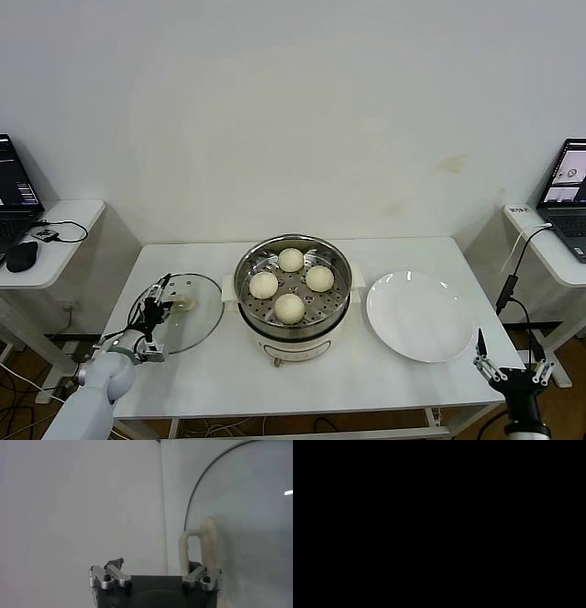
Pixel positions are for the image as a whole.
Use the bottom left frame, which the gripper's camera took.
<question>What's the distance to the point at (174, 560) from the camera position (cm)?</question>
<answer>43.6 centimetres</answer>
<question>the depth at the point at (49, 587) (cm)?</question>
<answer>46.2 centimetres</answer>
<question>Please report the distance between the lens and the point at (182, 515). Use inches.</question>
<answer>14.4 inches</answer>
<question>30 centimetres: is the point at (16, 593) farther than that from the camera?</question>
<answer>yes</answer>
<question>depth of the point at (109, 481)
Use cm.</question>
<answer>50.0 centimetres</answer>
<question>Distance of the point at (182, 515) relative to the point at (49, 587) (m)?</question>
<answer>0.455 metres</answer>
